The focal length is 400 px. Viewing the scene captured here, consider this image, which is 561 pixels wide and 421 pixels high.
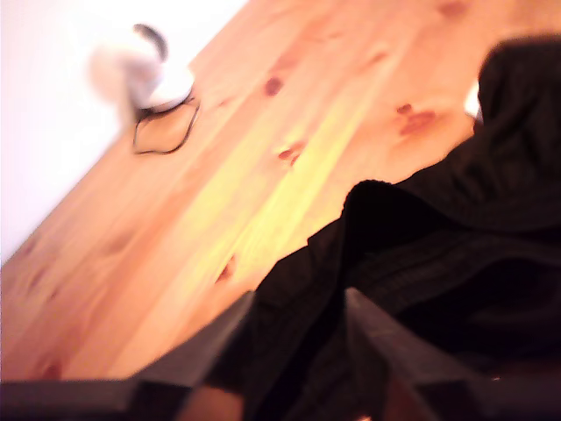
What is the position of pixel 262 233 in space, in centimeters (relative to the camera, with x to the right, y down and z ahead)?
(-2.7, 1.5, 38.6)

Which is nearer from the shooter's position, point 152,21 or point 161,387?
point 161,387

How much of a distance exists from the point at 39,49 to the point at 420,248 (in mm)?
552

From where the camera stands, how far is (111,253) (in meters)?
0.46

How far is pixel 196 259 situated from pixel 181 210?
0.08 meters

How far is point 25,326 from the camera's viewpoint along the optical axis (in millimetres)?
446

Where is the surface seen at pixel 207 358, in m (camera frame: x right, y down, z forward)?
(-0.018, 0.031, 0.087)

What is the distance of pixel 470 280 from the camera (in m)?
0.23

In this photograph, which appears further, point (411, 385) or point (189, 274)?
point (189, 274)

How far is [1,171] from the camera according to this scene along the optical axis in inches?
20.70

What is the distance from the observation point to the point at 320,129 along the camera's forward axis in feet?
1.47

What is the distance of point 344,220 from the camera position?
260mm

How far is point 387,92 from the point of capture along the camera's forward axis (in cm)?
44.2

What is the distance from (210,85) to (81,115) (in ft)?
0.64

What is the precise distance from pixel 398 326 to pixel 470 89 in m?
0.36

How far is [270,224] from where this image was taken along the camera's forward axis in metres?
0.39

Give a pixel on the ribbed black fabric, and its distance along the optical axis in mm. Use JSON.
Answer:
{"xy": [456, 264], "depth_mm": 230}

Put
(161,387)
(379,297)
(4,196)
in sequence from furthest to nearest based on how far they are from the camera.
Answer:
(4,196) → (379,297) → (161,387)
